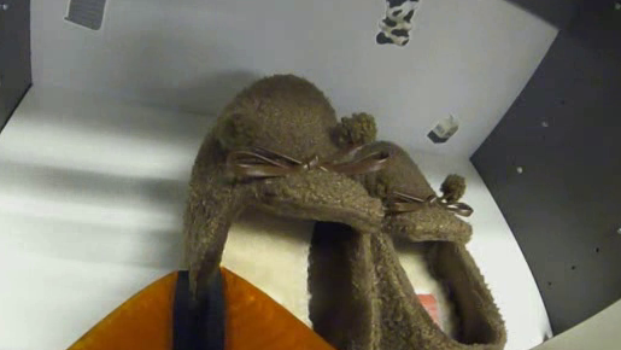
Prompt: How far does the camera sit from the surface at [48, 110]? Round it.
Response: 24cm

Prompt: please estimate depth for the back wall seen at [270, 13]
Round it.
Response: 25cm

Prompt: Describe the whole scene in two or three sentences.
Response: A pair of fuzzy brown slippers with thin bows and small pom-poms rests against a pale surface inside what looks like a box or bin. An orange piece with a dark strip pokes in from the bottom edge, probably part of the gripper. Dark grey panels with small holes stand at the sides.

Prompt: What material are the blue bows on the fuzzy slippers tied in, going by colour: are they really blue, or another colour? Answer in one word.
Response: Brown

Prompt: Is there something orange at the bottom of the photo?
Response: Yes, there is.

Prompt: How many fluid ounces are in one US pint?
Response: 16 fluid ounces

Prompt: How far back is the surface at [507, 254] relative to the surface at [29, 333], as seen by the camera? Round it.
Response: 21cm

